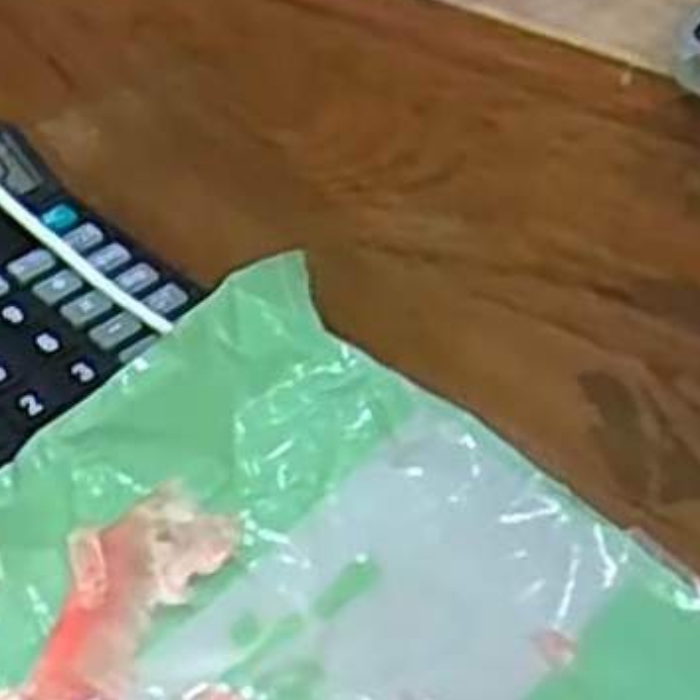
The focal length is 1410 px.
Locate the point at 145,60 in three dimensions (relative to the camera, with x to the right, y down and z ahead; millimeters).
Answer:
(-67, -95, 453)

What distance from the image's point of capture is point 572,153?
368 mm

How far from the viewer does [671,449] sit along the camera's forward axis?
0.401m

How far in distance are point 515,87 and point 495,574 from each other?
0.134 meters

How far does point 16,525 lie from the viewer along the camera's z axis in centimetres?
37.8

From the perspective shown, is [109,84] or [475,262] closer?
[475,262]

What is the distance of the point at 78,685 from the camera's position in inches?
14.21

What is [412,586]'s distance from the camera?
0.402 metres

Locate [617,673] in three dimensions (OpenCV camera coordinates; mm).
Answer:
(67, 82, 386)

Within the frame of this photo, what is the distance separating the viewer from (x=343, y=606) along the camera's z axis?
15.58 inches

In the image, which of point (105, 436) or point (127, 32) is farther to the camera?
point (127, 32)

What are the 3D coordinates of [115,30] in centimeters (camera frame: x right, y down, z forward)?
(-7.7, -10.5, 45.5)

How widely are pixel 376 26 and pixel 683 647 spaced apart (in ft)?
0.598

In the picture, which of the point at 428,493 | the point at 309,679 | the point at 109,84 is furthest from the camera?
the point at 109,84

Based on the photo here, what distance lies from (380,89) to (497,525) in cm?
12.6

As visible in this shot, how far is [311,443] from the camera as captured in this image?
41.4 centimetres

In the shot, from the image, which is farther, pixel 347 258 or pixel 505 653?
pixel 347 258

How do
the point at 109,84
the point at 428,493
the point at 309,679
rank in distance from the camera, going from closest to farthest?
the point at 309,679 < the point at 428,493 < the point at 109,84

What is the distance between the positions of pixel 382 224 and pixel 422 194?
0.020m

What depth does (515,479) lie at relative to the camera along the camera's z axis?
16.44 inches

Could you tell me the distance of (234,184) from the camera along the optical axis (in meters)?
0.458

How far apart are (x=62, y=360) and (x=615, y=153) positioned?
0.189 meters

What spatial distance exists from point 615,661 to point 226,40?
0.206 metres
